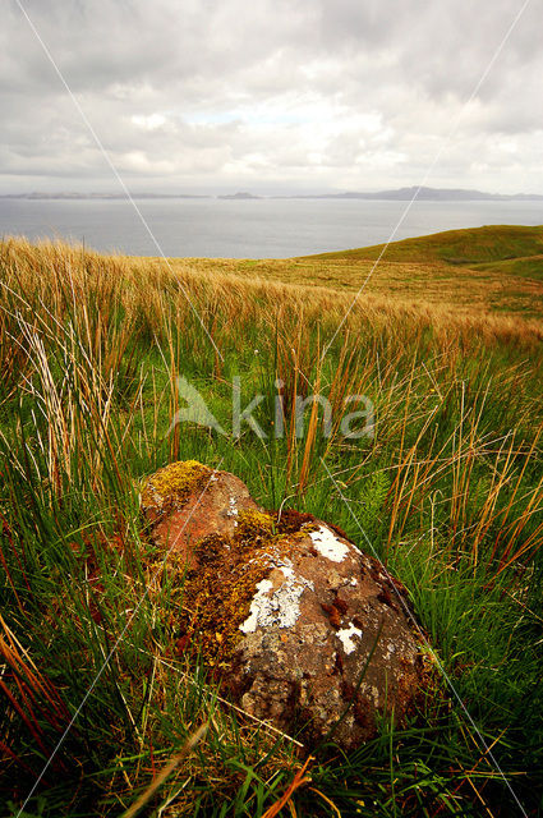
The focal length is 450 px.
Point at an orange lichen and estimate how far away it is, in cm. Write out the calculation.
Position in the image: (174, 483)
Endpoints: (142, 499), (208, 467)
Size in pixels = √((208 - 142)² + (499 - 467)²) = 73 px
Real size ≈ 15.6 cm
Depth = focal length × real size / size in pixels = 450 × 15.6 / 73 = 96.2 cm
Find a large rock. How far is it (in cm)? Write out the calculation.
Position in the image: (289, 611)
Endpoints: (151, 478), (404, 724)
Size in pixels = √((404 - 151)² + (724 - 478)²) = 353 px
Real size ≈ 58.2 cm
Depth = focal length × real size / size in pixels = 450 × 58.2 / 353 = 74.2 cm
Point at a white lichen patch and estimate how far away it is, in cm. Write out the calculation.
Position in the image: (276, 602)
Endpoints: (244, 633), (304, 578)
Size in pixels = √((304 - 244)² + (633 - 578)²) = 81 px
Real size ≈ 13.4 cm
Depth = focal length × real size / size in pixels = 450 × 13.4 / 81 = 74.4 cm
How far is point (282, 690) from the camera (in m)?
0.66
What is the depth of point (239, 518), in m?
0.92
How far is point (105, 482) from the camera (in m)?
0.93
